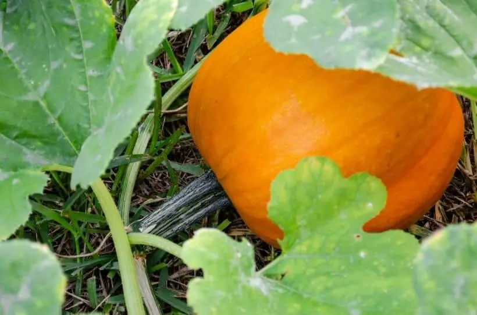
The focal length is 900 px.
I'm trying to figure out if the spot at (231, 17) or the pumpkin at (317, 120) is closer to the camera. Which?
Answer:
pumpkin at (317, 120)
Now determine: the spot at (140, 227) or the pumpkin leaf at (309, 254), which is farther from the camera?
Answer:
spot at (140, 227)
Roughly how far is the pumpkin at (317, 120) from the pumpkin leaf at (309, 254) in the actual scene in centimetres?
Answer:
12.1
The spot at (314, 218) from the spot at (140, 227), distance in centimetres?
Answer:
24.0
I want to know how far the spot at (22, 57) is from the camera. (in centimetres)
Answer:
80.6
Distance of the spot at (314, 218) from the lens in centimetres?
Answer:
75.6
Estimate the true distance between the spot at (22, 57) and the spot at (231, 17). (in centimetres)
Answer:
33.1
